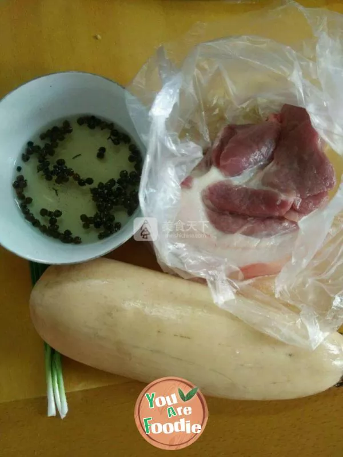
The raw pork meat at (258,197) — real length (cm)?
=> 13.9 cm
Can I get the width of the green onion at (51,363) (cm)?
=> 1.2 cm
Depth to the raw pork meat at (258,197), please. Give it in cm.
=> 51.7 cm
